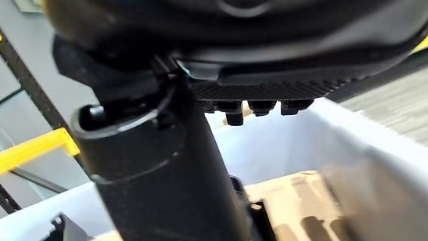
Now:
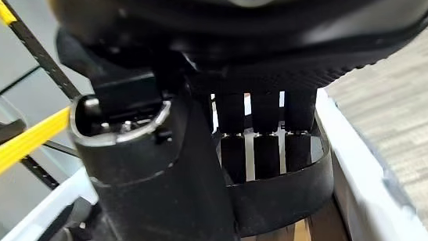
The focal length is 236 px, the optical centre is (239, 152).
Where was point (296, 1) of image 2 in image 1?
on the gripper
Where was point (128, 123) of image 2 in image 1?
moved
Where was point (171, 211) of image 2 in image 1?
on the gripper
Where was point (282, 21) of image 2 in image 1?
on the gripper
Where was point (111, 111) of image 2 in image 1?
on the gripper
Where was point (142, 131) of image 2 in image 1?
moved
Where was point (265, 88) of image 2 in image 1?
on the gripper
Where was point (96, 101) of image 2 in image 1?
on the gripper
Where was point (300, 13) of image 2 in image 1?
on the gripper
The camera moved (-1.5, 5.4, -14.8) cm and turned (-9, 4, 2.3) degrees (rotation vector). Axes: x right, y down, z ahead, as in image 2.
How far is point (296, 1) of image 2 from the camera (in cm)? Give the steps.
Same point in image 1: it moves with the camera, so can't triangulate
Depth by eye ≈ 4.8 cm
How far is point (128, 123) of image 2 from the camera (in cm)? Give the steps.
Same point in image 1: it moved, so can't triangulate
Depth by eye ≈ 6.2 cm
